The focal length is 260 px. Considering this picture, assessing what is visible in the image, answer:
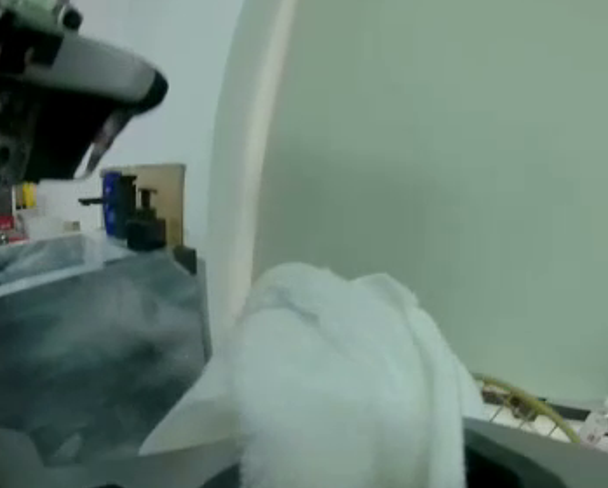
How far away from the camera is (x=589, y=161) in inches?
14.81

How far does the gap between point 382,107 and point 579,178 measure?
514 mm

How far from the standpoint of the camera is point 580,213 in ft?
1.310

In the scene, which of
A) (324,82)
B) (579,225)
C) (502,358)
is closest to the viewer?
(579,225)

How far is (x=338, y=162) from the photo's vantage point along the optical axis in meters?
0.666

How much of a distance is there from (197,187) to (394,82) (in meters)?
0.538

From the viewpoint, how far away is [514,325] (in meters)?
0.496

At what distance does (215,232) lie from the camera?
68.2cm

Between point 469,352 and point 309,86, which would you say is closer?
point 469,352

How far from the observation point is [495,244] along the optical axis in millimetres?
509

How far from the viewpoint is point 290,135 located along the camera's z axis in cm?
71.9

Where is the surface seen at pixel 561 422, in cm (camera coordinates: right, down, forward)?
(29.6, 21.3, 16.6)

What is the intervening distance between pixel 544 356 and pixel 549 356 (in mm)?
17

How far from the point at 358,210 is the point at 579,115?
60.6cm

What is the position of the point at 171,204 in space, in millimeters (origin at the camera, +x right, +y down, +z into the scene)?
(-347, -106, 700)

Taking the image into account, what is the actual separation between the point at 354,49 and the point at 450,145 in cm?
36.3

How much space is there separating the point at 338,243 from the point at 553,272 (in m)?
0.559

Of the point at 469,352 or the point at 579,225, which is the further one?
the point at 469,352

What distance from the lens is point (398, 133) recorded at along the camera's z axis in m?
0.593

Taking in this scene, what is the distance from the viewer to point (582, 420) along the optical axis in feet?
1.352

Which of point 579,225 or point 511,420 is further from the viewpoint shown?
point 511,420

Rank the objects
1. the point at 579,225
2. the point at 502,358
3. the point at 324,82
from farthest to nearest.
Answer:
1. the point at 324,82
2. the point at 502,358
3. the point at 579,225

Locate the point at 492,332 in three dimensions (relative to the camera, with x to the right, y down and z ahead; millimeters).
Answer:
(472, 220, 524)
